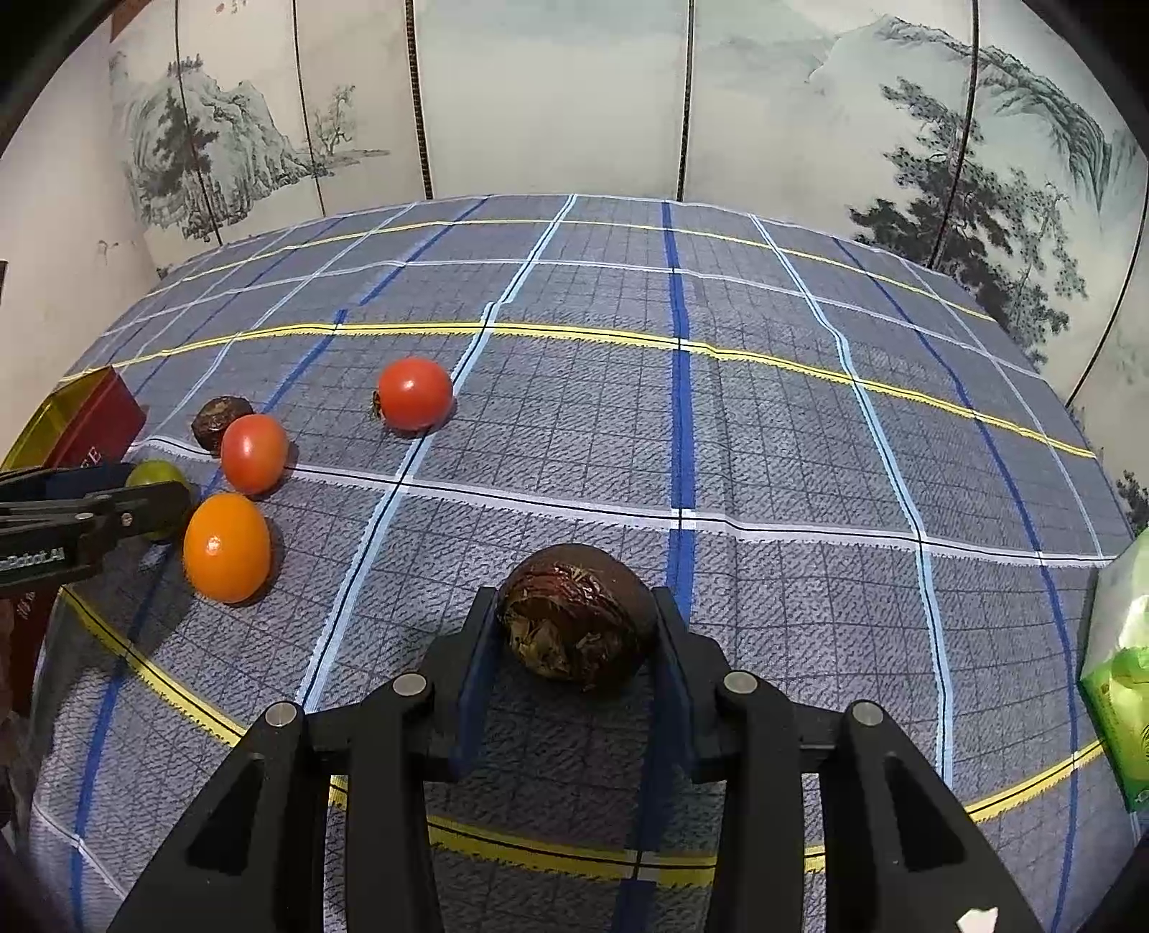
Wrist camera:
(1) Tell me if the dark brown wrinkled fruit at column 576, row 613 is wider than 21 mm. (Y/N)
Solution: Y
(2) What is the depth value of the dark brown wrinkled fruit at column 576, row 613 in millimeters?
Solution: around 91 mm
